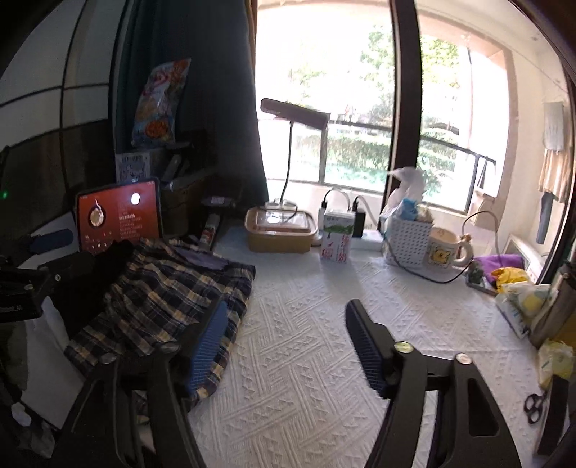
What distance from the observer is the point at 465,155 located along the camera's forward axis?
4.635 feet

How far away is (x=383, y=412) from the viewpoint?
0.617ft

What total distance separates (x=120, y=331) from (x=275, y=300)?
0.252 metres

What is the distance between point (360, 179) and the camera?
6.084ft

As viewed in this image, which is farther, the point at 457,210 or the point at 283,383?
the point at 457,210

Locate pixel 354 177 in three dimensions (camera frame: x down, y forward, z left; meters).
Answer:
(-0.617, 1.859, -0.608)

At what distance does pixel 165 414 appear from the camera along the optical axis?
0.148 feet

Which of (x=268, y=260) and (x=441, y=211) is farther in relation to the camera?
(x=441, y=211)

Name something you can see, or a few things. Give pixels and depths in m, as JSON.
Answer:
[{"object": "white basket", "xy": [410, 241], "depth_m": 0.447}, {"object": "mug", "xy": [446, 252], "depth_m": 0.428}, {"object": "bare cloth", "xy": [306, 360], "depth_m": 0.265}, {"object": "pants", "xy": [162, 306], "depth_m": 0.243}]

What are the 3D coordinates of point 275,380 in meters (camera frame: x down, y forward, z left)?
(0.166, 0.237, 0.015)

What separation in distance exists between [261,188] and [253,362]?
0.425 metres

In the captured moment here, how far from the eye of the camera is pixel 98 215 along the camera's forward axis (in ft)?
1.110

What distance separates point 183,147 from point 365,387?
26.06 inches

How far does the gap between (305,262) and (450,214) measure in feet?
6.279

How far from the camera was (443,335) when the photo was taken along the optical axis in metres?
0.289

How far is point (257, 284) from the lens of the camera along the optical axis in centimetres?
40.5

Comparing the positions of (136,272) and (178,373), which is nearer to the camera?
(178,373)

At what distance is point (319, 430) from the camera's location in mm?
175
